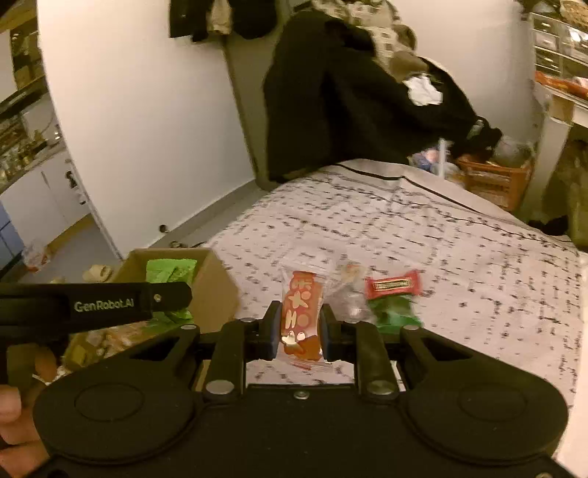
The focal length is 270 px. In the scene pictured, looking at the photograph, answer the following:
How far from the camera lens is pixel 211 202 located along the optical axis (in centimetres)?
150.4

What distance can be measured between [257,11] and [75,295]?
125.3cm

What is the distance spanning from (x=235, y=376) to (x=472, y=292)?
32.0 centimetres

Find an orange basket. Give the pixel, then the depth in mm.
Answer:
[492, 179], 387 mm

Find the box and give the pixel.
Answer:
[216,291]

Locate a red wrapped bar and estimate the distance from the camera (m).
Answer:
[393, 285], 0.314 m

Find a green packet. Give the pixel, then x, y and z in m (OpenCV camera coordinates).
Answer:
[169,270], at (-0.097, 0.020, 0.184)

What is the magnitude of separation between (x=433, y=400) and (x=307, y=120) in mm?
521

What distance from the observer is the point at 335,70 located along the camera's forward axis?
0.428 m

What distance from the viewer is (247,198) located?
1627mm

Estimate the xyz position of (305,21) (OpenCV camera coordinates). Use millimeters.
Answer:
(8, -426, 403)

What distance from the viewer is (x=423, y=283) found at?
12.27 inches

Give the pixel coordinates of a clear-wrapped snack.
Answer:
(350, 291)

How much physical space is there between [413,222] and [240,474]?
423 mm

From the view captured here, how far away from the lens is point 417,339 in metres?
0.078

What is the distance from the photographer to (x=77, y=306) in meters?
0.074

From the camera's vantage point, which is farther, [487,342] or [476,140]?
[476,140]

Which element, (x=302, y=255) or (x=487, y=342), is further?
(x=302, y=255)

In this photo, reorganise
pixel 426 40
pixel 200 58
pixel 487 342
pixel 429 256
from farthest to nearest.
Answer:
pixel 200 58 > pixel 426 40 > pixel 429 256 > pixel 487 342

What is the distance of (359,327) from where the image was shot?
0.298ft

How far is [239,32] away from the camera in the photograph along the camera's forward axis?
0.931 m

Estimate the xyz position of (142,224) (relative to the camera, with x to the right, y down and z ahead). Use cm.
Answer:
(-80.8, -9.2, 122.2)
